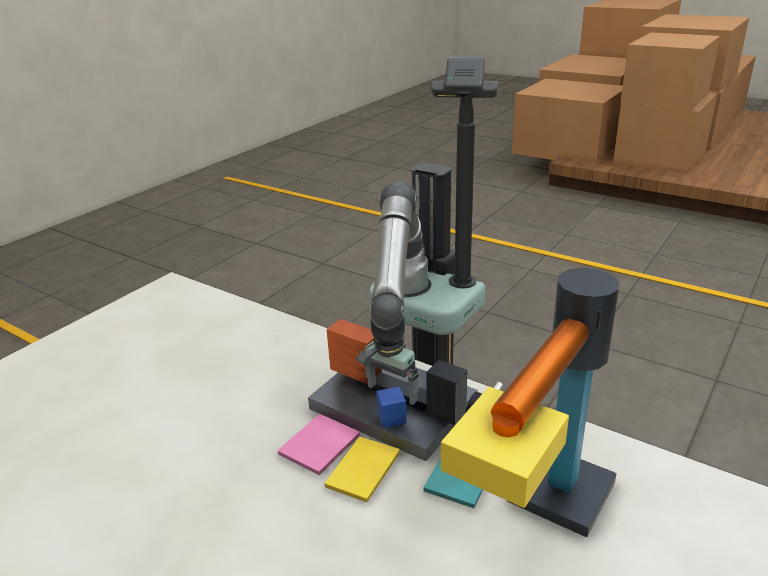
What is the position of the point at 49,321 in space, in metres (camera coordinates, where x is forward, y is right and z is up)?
(3.838, -1.938, -0.194)

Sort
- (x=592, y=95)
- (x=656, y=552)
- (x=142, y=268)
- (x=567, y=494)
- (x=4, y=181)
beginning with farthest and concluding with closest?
(x=592, y=95), (x=4, y=181), (x=142, y=268), (x=567, y=494), (x=656, y=552)

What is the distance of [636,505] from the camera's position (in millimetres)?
1421

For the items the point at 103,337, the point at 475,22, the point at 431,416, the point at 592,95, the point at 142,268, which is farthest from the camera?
the point at 475,22

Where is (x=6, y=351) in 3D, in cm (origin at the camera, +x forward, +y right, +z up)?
(358.1, -204.0, -34.3)

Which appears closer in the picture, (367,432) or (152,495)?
(152,495)

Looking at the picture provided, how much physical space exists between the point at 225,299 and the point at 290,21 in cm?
511.0

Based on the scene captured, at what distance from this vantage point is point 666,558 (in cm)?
130.3

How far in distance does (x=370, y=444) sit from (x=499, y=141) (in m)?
5.359

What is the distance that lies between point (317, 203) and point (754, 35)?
5448 millimetres

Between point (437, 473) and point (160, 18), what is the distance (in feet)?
16.619

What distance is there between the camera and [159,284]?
2380 mm

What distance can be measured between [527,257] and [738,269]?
1267mm

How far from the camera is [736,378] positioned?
123.49 inches

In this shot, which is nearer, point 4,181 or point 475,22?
point 4,181

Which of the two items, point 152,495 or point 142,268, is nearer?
point 152,495

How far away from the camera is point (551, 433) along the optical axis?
100.3cm

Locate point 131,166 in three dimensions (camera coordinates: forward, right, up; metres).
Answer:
(5.510, -2.100, 1.011)

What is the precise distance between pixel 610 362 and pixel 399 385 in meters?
1.926

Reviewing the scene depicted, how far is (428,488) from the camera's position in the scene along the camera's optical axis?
1.467 metres

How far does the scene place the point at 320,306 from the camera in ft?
12.691

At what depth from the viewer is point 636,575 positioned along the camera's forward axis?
127.3 centimetres

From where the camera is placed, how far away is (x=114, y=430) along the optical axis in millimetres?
1698
